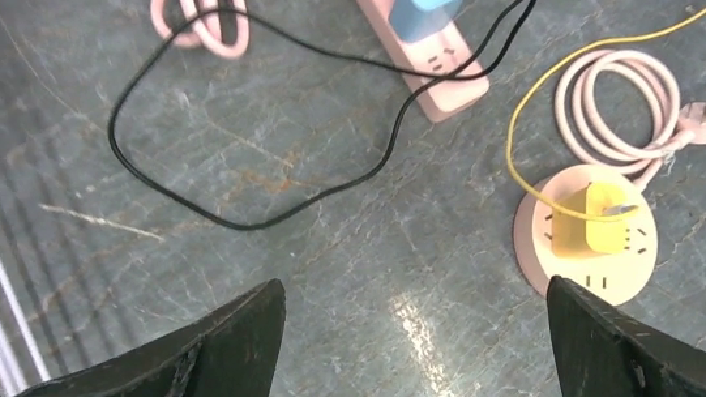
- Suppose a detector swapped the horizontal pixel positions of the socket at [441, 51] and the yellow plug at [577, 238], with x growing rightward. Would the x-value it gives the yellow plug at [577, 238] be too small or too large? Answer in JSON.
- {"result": "too small"}
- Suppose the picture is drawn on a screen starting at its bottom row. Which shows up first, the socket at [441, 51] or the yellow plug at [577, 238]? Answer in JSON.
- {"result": "the yellow plug"}
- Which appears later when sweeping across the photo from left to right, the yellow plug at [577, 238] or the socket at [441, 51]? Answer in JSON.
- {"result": "the yellow plug"}
